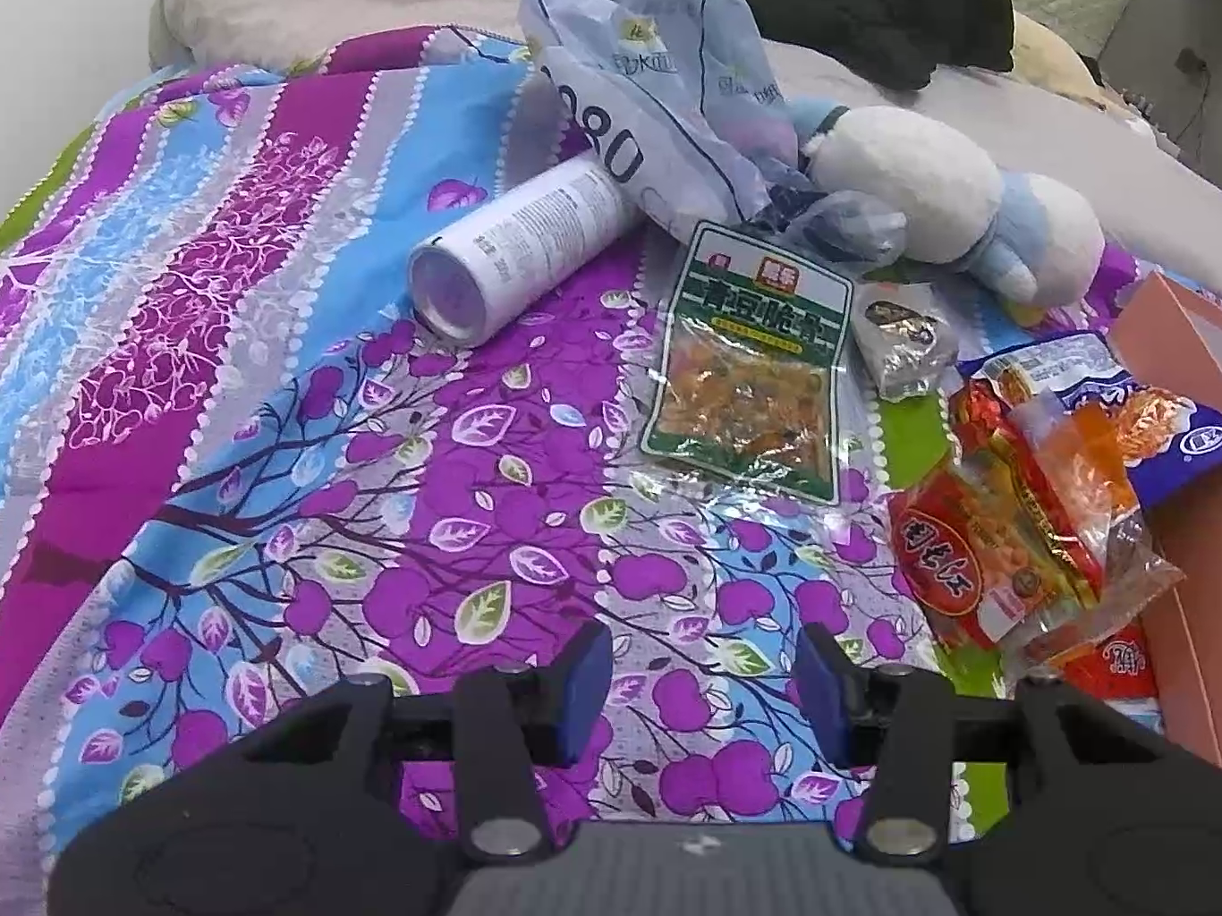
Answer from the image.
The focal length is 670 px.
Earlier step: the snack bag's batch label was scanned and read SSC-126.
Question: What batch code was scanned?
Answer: SSC-126

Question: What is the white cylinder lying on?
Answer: The patterned, colourful fabric

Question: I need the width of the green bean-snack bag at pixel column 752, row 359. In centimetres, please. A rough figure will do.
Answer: 10 cm wide.

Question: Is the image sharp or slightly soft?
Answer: Slightly soft and grainy

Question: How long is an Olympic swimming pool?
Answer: 50 metres

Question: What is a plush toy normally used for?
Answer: It is used for cuddling, playing or decoration.

